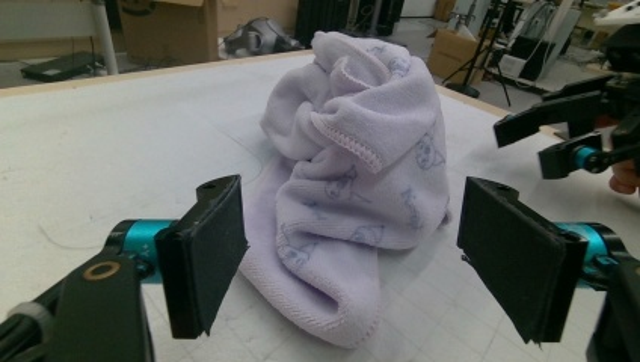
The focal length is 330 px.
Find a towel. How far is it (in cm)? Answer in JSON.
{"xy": [347, 199], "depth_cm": 18.2}
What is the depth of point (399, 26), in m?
4.280
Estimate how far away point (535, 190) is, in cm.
29.5
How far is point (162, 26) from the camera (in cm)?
198.2
